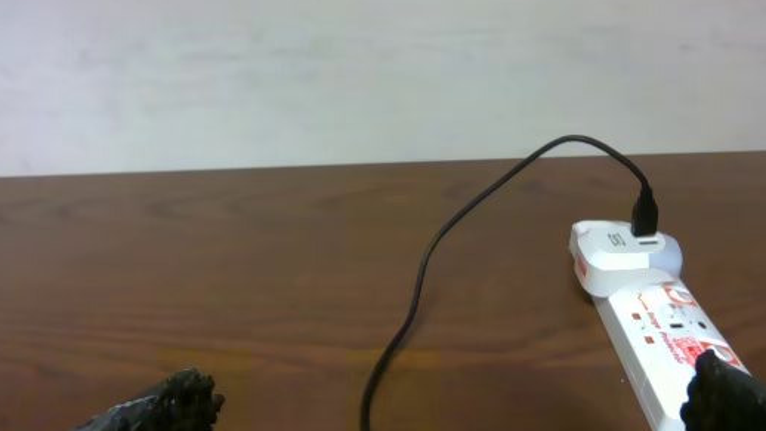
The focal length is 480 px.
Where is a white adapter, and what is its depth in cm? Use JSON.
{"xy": [663, 331], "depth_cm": 30.4}
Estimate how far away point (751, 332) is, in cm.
33.5
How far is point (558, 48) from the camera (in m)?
0.55
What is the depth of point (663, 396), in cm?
26.4
